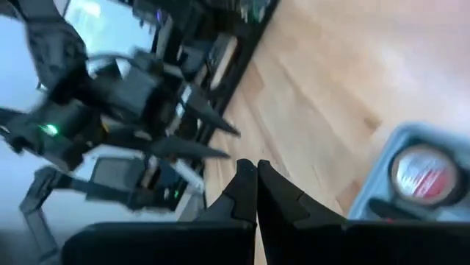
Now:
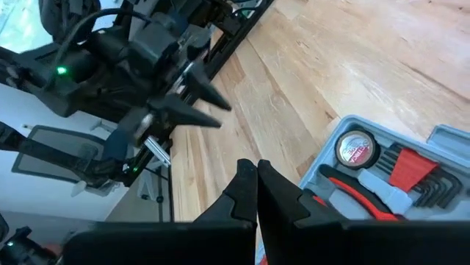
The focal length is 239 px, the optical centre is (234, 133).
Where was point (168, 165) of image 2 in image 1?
[202, 190]
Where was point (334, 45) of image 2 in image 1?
[365, 26]
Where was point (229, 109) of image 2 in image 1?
[238, 133]
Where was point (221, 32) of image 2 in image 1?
[235, 40]
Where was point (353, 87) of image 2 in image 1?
[400, 79]
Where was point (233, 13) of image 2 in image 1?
[243, 19]
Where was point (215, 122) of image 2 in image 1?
[221, 152]
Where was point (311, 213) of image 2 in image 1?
on the gripper
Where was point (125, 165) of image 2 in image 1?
[167, 190]
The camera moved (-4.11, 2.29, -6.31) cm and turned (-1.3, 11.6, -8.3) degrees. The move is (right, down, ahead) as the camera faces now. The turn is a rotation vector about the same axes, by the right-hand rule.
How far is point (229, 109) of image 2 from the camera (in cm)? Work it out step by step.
In image 1: (238, 133)
Lens distortion: small
With the camera's turn undone = (238, 133) rotated by (1.3, -11.6, 8.3) degrees = (190, 125)
Parallax in x = 190 - 229 = -39 px
Pixels from centre = 190 - 234 = -44 px
Depth = (focal length * move right - pixels from centre * move ahead) / parallax = (239 * (-4.11) - (-44) * (-6.31)) / (-39) = (-982.29 - 277.64) / (-39) = -1259.93 / (-39) = 32.3 cm
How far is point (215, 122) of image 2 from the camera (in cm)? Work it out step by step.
In image 1: (221, 152)
Lens distortion: small
With the camera's turn undone = (221, 152) rotated by (1.3, -11.6, 8.3) degrees = (169, 141)
Parallax in x = 169 - 215 = -46 px
Pixels from centre = 169 - 234 = -65 px
Depth = (focal length * move right - pixels from centre * move ahead) / parallax = (239 * (-4.11) - (-65) * (-6.31)) / (-46) = (-982.29 - 410.15) / (-46) = -1392.44 / (-46) = 30.3 cm
